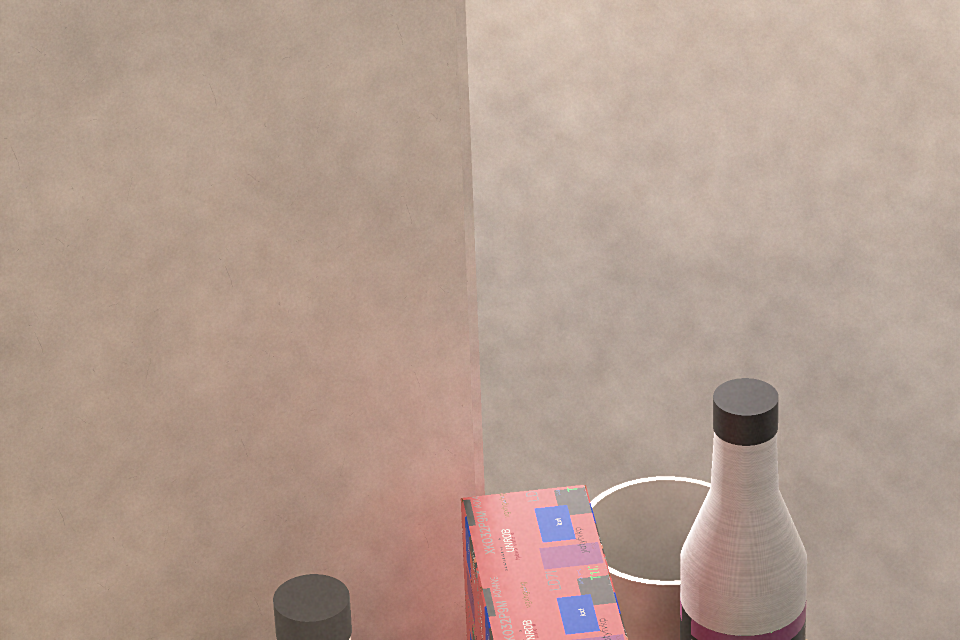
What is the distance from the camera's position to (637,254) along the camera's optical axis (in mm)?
2035

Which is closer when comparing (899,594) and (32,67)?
(32,67)

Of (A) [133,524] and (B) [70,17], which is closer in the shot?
(B) [70,17]

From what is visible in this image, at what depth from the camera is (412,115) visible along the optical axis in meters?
1.470

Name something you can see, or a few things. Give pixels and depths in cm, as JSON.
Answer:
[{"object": "bottle", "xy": [743, 531], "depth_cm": 155.2}]

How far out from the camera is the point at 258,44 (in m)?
1.407

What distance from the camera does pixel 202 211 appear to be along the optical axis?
1.432 metres

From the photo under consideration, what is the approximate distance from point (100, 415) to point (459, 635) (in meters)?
0.266

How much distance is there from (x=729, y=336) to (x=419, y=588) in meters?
0.483

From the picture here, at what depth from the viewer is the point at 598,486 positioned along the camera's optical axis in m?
2.145

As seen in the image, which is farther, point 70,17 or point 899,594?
point 899,594

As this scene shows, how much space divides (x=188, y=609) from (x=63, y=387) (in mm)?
150

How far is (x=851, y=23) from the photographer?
6.199ft

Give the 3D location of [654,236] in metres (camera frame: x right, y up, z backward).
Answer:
(0.105, 0.050, -2.023)

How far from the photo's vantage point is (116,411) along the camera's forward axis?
4.782 ft

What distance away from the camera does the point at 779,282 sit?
2.004m

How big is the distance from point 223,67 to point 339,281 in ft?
0.438

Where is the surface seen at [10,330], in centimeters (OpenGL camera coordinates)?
(-19.7, -0.4, -140.7)
